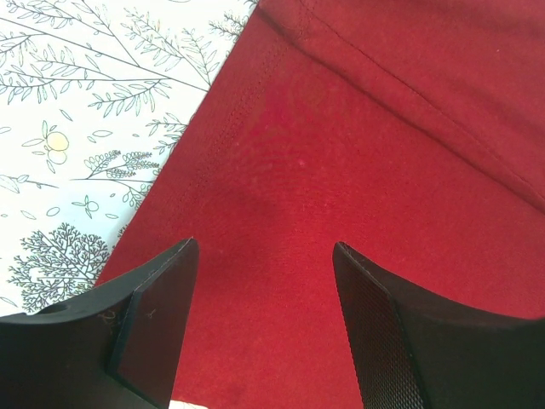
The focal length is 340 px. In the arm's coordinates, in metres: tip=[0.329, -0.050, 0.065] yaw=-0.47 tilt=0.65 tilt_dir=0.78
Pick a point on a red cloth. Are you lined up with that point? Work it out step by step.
Red cloth: at (377, 125)
Going straight down, the gripper lands at: (244, 216)
Error right in the picture ≈ 0.079 m
Error up in the picture ≈ 0.051 m
Picture right, in the arm's axes = (cos(yaw), sin(yaw)) = (cos(-0.47), sin(-0.47)) = (0.892, -0.453)
Picture up, in the arm's axes = (-sin(yaw), cos(yaw)) = (0.453, 0.892)
Move = error right · picture right + error up · picture up = 0.079 · (0.892, -0.453) + 0.051 · (0.453, 0.892) = (0.094, 0.010) m
New position = tip + move = (0.329, -0.050) + (0.094, 0.010) = (0.423, -0.040) m
Distance to move = √(0.094² + 0.010²) = 0.095 m
Lined up (within 0.02 m)? 0.095 ≥ 0.02, so no
